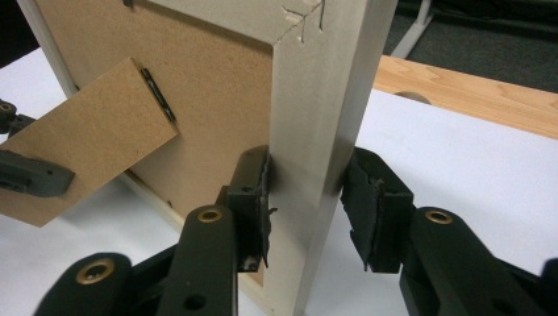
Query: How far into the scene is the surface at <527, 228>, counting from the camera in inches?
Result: About 8.4 inches
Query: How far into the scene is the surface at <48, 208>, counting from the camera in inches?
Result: About 7.8 inches
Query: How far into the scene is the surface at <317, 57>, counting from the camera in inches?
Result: About 2.7 inches
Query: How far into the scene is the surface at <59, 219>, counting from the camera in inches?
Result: About 10.1 inches
